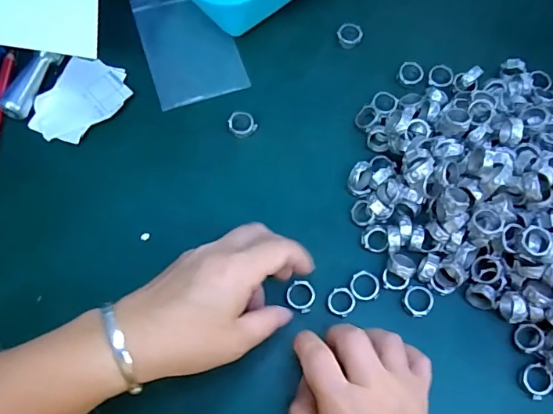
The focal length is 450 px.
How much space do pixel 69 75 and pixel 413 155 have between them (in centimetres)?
30.2

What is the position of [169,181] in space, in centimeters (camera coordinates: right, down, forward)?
(-8.8, -2.0, 38.0)

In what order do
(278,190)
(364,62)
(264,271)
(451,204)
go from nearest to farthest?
(264,271) < (451,204) < (278,190) < (364,62)

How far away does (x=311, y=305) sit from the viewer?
33.6 centimetres

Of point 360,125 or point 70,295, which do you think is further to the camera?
point 360,125

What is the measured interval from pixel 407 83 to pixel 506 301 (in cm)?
20.3

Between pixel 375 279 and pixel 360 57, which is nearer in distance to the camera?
pixel 375 279

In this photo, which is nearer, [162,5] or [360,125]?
[360,125]

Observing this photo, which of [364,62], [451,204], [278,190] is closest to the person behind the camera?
[451,204]

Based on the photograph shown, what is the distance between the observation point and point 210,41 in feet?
1.40

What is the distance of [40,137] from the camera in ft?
1.29

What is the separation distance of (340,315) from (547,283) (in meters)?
0.15

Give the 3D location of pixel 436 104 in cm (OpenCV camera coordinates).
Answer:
(13.1, -8.3, 37.1)

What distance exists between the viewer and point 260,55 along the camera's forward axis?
420 millimetres

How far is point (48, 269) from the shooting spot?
1.166 feet

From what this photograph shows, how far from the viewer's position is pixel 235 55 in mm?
420

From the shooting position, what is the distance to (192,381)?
0.33 metres

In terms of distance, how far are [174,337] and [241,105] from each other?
0.728ft

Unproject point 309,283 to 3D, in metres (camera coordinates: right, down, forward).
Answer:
(0.025, 0.058, 0.342)

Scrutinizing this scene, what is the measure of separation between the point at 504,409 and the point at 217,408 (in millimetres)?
208

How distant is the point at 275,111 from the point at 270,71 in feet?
0.13

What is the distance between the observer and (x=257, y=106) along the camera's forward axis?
0.40 metres

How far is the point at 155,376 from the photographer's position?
249mm
